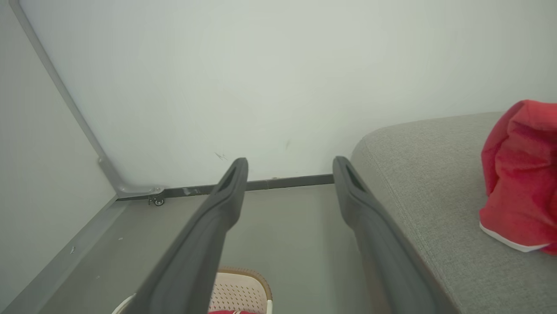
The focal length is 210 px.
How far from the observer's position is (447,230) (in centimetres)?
26.0

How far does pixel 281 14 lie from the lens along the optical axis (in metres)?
0.60

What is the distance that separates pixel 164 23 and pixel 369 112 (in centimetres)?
70.7

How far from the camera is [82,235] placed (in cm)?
79.7

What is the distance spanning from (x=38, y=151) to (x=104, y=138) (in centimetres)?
22.0

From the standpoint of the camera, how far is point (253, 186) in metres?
0.95

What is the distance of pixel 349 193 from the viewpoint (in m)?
0.09

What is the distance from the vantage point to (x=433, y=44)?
1.980 ft

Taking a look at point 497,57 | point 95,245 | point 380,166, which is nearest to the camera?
point 380,166

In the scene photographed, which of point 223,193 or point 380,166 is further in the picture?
point 380,166

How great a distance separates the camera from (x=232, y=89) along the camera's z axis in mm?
730

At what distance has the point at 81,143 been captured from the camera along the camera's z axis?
83.8cm

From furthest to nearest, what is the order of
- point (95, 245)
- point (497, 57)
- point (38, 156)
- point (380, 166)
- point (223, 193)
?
1. point (95, 245)
2. point (38, 156)
3. point (497, 57)
4. point (380, 166)
5. point (223, 193)

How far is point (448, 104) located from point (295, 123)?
50.6cm

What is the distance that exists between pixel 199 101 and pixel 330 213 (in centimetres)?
62.1

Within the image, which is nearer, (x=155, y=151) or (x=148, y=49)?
(x=148, y=49)

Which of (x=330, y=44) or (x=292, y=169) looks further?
(x=292, y=169)

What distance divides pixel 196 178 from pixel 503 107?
116.7 centimetres

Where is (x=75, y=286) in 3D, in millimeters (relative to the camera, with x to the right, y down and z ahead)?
(-685, 378, 686)

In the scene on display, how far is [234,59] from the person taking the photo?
67.8cm

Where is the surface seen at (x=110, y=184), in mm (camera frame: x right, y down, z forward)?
(-753, 50, 942)

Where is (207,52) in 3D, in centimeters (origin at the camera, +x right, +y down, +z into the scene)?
(-22.7, -38.1, 67.3)

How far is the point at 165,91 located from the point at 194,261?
845mm
